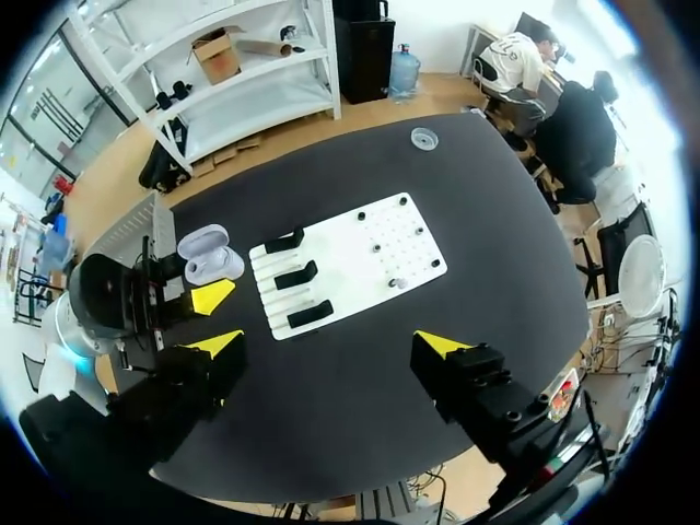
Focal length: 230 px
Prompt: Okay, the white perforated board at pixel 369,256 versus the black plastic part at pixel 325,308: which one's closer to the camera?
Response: black plastic part

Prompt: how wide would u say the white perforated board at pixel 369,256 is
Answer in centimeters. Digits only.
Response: 15.6

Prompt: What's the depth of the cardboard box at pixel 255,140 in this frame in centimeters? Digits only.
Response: 136.0

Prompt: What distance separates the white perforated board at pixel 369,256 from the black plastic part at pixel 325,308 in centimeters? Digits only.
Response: 11.0

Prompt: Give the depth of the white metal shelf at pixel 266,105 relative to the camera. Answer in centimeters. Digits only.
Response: 132.9

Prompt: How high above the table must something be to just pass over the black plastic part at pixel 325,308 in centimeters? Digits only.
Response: 4.2

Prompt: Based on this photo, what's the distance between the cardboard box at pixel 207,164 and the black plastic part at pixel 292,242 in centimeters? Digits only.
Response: 143.1

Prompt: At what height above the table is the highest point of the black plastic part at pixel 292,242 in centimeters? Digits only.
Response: 3.8

